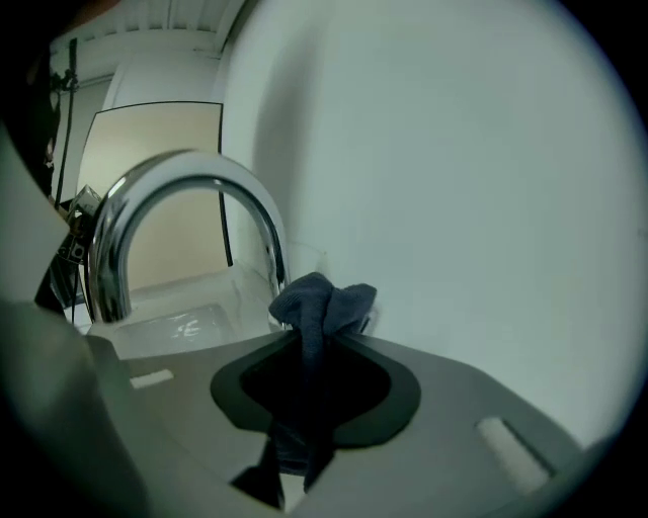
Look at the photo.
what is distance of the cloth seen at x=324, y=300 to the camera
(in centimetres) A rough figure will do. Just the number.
10

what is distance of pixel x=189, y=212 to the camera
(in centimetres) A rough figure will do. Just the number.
66

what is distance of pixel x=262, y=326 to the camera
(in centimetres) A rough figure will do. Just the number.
28

